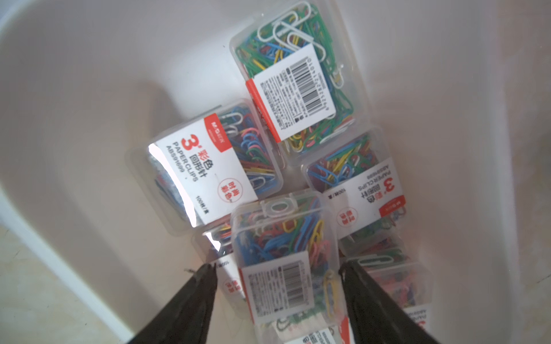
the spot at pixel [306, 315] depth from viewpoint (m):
0.10
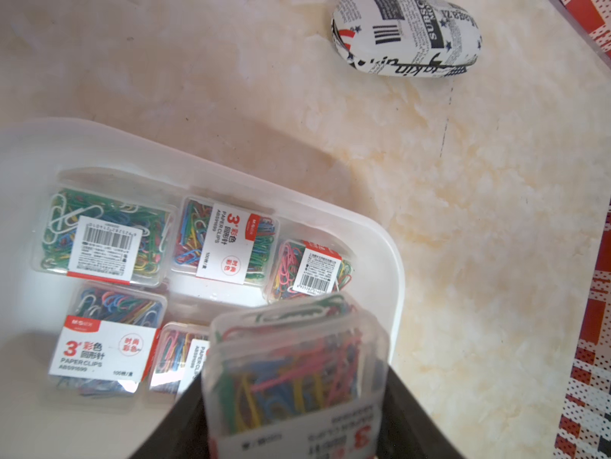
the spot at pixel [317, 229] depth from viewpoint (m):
0.21
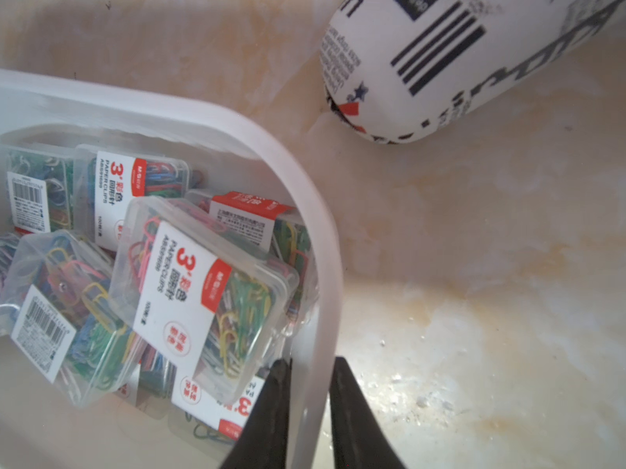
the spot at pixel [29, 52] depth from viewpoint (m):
0.18
